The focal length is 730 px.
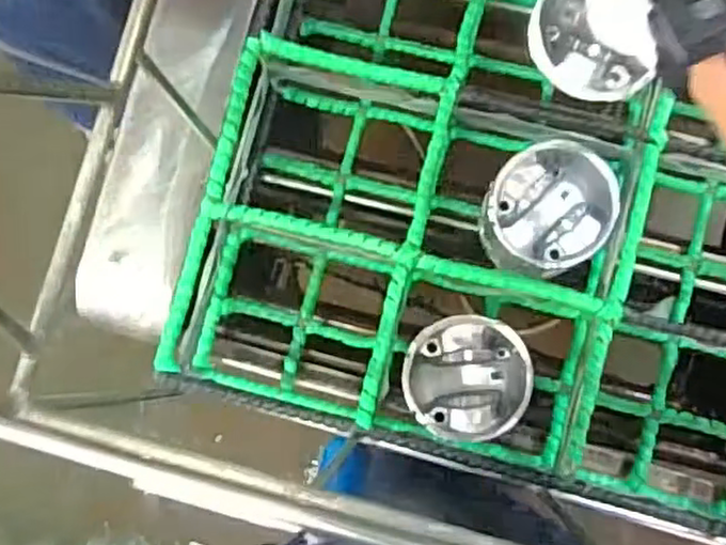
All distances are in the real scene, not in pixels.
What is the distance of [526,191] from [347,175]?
162 mm

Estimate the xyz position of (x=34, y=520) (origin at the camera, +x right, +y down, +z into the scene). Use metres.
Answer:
(-0.607, 0.459, 1.343)

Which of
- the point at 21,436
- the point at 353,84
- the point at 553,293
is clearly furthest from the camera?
the point at 353,84

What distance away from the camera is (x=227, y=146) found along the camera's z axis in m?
0.560

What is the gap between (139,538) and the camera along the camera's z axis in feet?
4.340

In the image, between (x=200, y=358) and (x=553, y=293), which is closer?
(x=553, y=293)

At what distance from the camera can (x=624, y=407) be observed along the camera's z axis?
616mm

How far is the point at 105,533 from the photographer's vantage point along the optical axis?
1.323 metres

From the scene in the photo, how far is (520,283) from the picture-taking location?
1.762 ft

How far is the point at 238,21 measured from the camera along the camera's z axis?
25.31 inches

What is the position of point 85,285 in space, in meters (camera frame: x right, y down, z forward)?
(-0.233, 0.012, 0.621)

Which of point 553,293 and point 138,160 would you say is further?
point 138,160

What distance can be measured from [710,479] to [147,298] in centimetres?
50.7

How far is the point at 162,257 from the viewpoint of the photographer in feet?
2.055

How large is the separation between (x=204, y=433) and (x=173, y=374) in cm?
80.5

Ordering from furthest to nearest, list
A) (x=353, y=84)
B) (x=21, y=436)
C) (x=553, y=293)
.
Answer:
(x=353, y=84)
(x=553, y=293)
(x=21, y=436)

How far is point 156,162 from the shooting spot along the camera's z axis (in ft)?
2.083

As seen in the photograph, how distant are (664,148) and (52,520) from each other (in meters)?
1.253

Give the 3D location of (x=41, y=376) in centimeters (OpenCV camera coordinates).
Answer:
(-60.5, 19.6, 138.0)

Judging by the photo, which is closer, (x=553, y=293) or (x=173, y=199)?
(x=553, y=293)

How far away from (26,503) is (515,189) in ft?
3.902

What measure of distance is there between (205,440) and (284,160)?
806mm

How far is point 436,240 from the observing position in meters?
0.658
